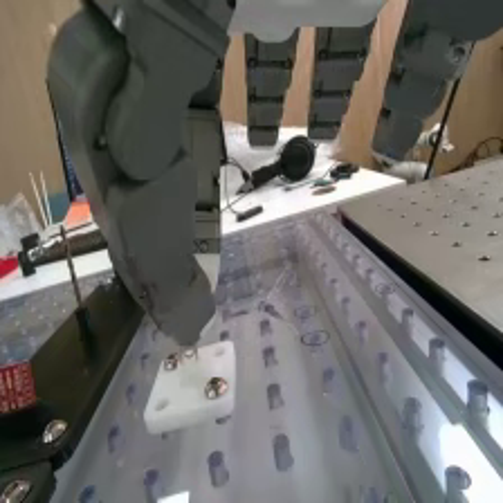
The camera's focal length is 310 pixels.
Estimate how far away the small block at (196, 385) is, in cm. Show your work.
Real size ≈ 4.1 cm
Endpoints: (148, 396), (234, 378)
Size in the image = √((234 - 148)² + (396 - 378)²) = 88 px
Distance from the camera = focal length · real size / size in the image = 310 · 4.1 / 88 = 14.4 cm
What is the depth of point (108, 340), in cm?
20.0
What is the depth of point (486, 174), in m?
0.330
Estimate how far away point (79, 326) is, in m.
0.211
